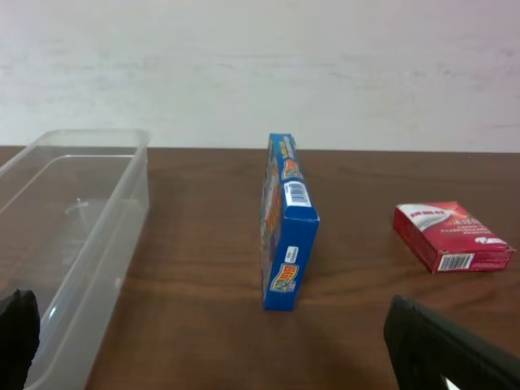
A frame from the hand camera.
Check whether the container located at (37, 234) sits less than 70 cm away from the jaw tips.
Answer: Yes
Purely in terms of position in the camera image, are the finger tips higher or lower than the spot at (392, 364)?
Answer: Higher
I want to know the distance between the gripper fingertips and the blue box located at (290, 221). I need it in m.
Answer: ~0.176 m
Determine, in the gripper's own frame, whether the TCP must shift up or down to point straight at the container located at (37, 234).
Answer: Down
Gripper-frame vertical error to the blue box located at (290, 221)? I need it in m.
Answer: Down 0.056 m
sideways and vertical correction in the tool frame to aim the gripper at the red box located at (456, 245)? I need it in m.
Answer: Right 0.232 m, down 0.112 m
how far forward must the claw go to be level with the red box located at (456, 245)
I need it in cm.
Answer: ~21.2 cm
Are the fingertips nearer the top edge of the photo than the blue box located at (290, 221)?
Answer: No
